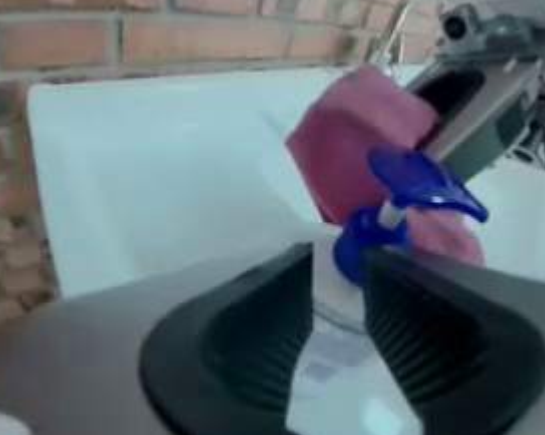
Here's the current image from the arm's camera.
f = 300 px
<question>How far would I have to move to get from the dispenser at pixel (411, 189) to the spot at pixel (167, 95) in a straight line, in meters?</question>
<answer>0.321 meters.</answer>
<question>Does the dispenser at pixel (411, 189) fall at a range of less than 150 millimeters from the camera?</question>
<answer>Yes.</answer>
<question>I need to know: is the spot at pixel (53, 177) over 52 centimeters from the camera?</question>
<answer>No.</answer>
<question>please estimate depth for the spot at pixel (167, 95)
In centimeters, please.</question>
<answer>33.6 centimeters.</answer>
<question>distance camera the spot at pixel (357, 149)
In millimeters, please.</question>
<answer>133 millimeters.</answer>
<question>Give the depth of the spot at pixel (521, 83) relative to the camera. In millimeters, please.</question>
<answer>112 millimeters.</answer>
